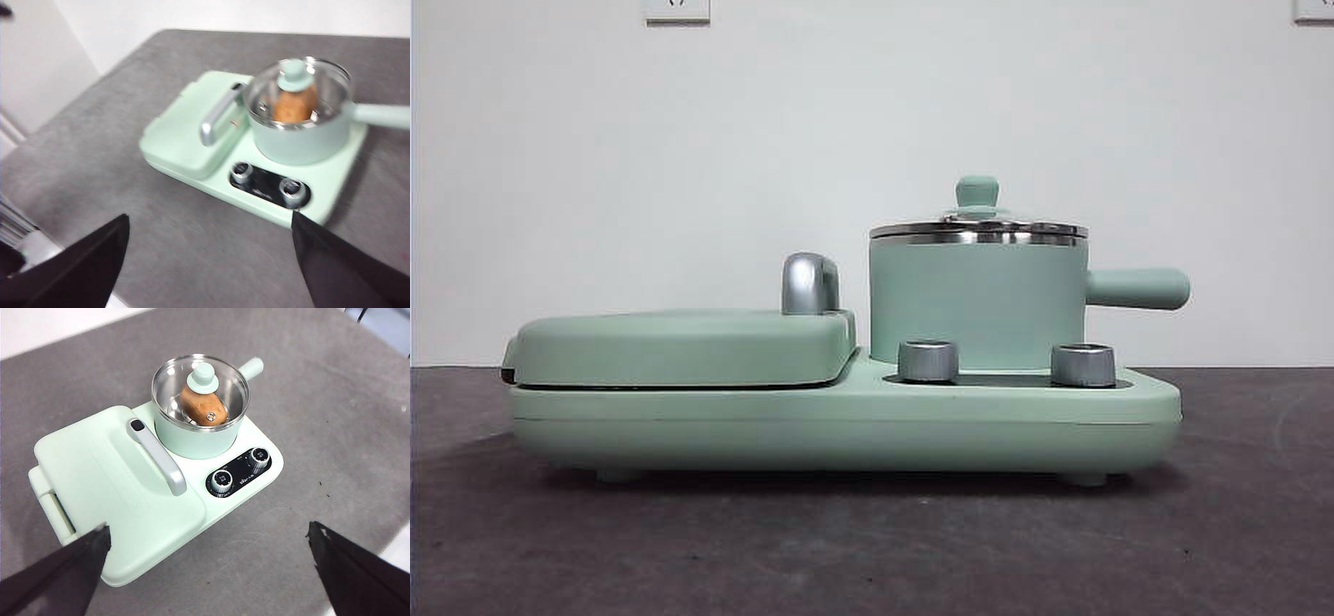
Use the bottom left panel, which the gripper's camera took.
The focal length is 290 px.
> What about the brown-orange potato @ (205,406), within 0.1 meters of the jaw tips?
No
